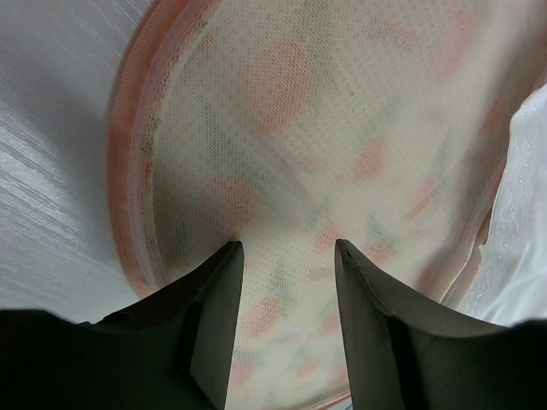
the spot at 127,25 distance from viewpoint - 3.4 inches
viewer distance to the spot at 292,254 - 6.5 inches
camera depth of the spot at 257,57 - 4.1 inches
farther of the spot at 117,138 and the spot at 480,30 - the spot at 480,30
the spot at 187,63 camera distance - 3.8 inches
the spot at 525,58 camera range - 6.1 inches
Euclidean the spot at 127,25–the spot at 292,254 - 4.4 inches
